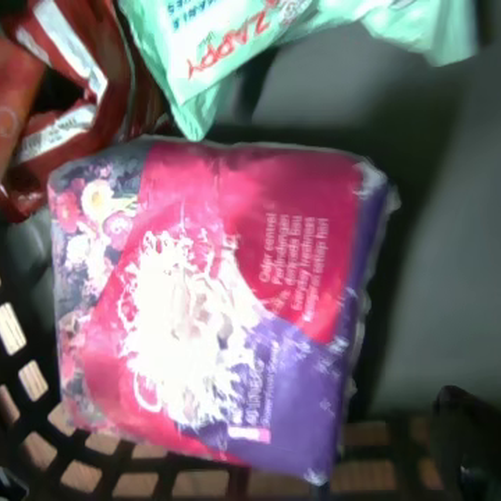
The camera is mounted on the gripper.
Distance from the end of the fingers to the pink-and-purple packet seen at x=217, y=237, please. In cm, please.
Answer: 7.1 cm
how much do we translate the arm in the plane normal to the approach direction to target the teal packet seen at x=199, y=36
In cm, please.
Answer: left 0.3 cm, up 7.0 cm
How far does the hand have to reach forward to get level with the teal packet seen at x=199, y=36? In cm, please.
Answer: 9.8 cm
